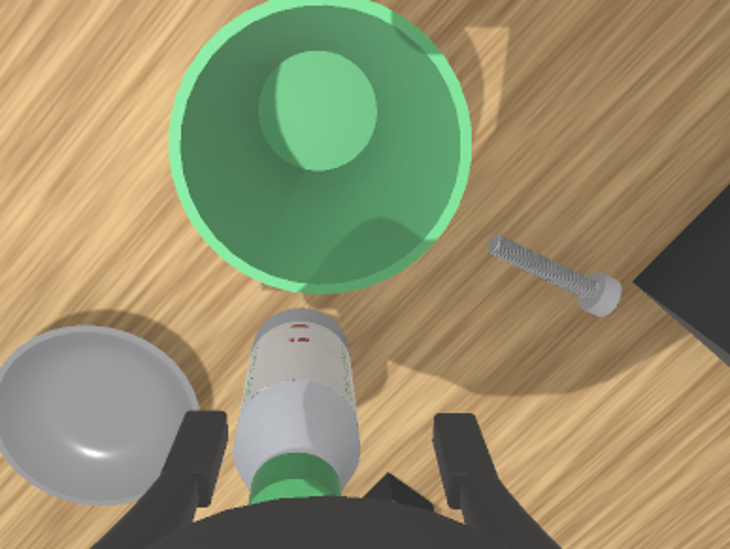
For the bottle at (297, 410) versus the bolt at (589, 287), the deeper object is the bolt.
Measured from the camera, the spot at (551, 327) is 30.8 cm away.
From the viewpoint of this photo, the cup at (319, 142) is 26.3 cm away.
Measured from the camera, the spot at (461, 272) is 29.4 cm away.
